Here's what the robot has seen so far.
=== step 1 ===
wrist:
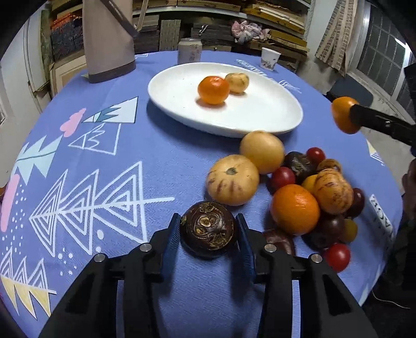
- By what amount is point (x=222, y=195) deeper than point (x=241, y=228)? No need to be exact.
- 1 inch.
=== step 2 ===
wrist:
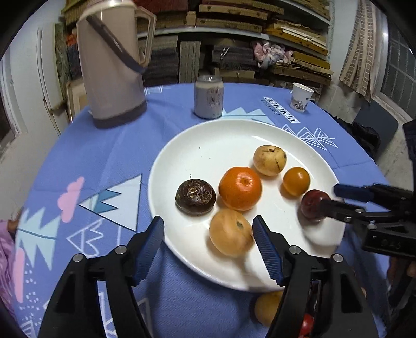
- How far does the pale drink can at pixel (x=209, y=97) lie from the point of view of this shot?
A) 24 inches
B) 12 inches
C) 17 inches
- B)
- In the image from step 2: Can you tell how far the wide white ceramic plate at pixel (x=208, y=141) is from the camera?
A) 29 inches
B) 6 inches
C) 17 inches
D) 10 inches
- D)
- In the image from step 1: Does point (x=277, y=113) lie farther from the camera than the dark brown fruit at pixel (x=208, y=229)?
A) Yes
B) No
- A)
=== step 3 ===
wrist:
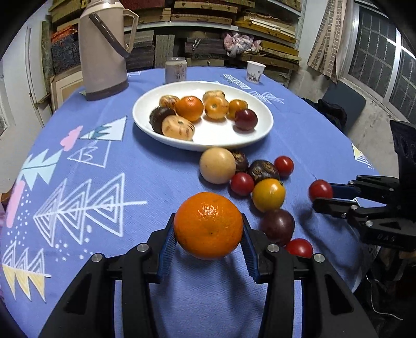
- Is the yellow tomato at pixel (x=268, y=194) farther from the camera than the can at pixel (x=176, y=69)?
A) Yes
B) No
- B)
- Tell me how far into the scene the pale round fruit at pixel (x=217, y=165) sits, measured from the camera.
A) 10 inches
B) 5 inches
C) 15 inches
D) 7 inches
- D)
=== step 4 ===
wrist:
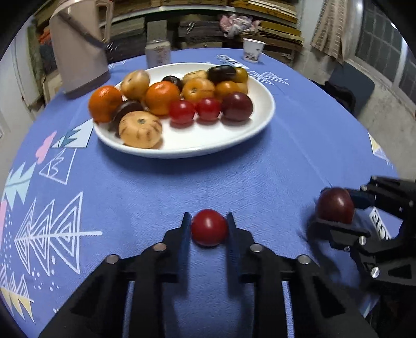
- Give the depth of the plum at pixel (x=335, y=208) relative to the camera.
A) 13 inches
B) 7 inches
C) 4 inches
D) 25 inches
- C)
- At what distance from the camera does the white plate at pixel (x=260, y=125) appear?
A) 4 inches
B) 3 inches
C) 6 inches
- C)
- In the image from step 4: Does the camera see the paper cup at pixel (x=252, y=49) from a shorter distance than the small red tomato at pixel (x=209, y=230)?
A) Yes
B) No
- B)
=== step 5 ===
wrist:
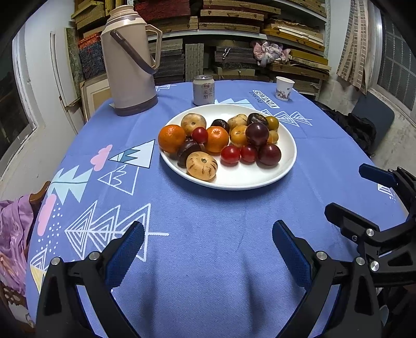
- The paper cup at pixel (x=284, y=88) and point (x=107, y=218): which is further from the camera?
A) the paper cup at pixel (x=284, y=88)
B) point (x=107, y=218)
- A)
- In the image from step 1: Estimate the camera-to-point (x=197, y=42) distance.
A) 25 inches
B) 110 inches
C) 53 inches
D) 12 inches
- D)
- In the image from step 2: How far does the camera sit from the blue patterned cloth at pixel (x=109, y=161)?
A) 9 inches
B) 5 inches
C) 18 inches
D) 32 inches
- A)
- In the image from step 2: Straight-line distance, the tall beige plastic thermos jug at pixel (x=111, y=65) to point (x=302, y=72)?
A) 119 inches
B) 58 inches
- B)
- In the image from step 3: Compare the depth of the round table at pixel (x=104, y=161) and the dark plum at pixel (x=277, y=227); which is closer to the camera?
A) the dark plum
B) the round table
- A)
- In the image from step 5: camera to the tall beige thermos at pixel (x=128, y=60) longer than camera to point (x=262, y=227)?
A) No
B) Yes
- B)
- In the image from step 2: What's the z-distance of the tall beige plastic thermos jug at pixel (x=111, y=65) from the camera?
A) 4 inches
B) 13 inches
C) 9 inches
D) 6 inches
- C)
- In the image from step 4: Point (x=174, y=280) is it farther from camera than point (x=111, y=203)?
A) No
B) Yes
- A)
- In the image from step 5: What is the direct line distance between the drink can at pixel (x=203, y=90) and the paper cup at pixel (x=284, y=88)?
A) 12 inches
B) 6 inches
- A)
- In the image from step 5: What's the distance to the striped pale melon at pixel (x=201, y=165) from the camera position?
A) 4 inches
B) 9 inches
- B)
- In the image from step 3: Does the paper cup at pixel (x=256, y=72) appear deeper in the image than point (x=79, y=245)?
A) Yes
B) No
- A)
